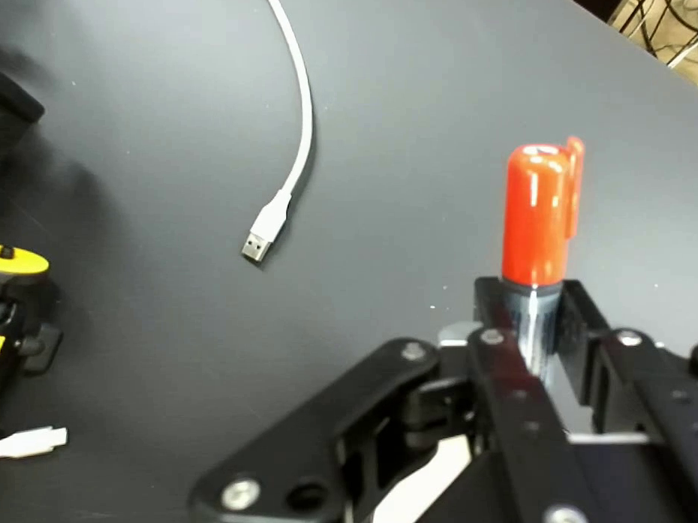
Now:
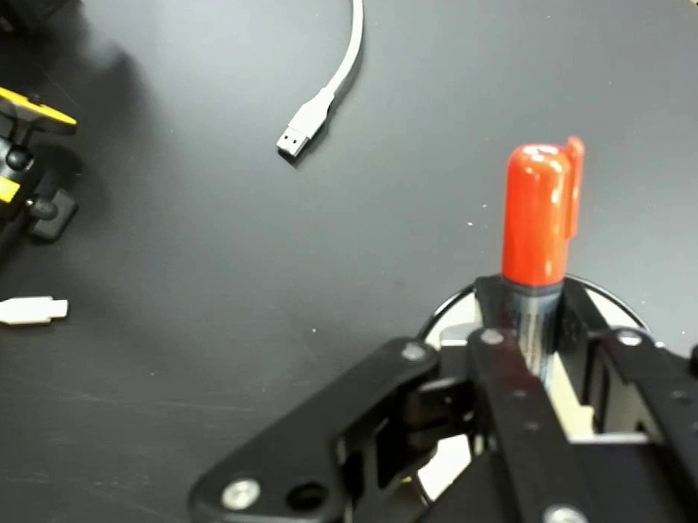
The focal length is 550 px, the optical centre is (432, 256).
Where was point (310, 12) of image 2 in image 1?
[261, 106]
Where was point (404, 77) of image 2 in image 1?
[359, 163]
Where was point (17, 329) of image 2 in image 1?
[24, 461]
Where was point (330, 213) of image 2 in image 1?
[300, 311]
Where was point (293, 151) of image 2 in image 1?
[258, 257]
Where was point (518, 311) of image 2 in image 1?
moved
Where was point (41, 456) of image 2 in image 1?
out of view
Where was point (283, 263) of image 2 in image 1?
[261, 366]
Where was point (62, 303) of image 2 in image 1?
[62, 431]
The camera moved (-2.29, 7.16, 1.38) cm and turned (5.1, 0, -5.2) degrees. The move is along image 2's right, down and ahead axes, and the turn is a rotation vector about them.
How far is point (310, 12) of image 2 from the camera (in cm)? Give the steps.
In image 1: (261, 106)
Lens distortion: small
Without the rotation = (261, 106) rotated by (-5.1, 0, 5.2) degrees = (276, 143)
Disparity in y = 143 - 12 = 131 px
Pixels from centre = 143 - 256 = -113 px
Depth = (focal length * move down - pixels from centre * move ahead) / disparity = (550 * 7.16 - (-113) * 1.38) / 131 = (3938 - (-155.94)) / 131 = 4093.94 / 131 = 31.3 cm
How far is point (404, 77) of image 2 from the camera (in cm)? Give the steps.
In image 1: (359, 163)
Lens distortion: small
Without the rotation = (359, 163) rotated by (-5.1, 0, 5.2) degrees = (366, 207)
Disparity in y = 207 - 77 = 130 px
Pixels from centre = 207 - 256 = -49 px
Depth = (focal length * move down - pixels from centre * move ahead) / disparity = (550 * 7.16 - (-49) * 1.38) / 130 = (3938 - (-67.62)) / 130 = 4005.62 / 130 = 30.8 cm
